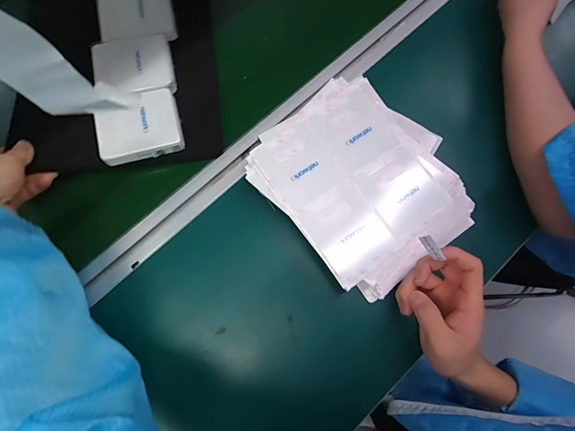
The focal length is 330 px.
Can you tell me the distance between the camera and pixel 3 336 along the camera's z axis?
0.25 m

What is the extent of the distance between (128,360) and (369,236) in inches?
10.75

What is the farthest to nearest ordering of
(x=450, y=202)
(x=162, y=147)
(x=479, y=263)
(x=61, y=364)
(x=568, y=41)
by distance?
(x=568, y=41) > (x=162, y=147) > (x=450, y=202) > (x=479, y=263) > (x=61, y=364)

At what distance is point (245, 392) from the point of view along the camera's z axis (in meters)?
0.43

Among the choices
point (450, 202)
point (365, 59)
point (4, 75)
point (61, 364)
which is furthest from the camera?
point (365, 59)

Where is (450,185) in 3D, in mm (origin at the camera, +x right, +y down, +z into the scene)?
(190, -35, 378)

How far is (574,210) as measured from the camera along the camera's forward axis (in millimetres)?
327

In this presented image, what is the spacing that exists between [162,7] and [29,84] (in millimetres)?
326

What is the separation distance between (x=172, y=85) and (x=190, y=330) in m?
0.32

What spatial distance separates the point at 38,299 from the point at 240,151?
0.26m

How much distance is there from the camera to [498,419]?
262 millimetres

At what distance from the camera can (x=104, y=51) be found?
446 millimetres

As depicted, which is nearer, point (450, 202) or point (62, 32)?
point (450, 202)

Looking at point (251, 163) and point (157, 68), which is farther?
point (157, 68)

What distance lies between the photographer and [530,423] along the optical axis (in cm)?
24.5

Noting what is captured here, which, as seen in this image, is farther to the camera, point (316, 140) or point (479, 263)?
point (316, 140)

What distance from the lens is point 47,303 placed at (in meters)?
0.30

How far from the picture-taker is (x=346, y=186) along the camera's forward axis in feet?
1.25

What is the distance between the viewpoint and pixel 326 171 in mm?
387

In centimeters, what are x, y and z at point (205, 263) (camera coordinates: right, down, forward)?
(-11.0, 6.4, 45.3)

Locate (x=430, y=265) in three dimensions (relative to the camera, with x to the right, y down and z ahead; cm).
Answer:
(14.6, 5.1, 33.1)

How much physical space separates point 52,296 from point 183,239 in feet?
0.53

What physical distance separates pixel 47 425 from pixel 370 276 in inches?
11.44
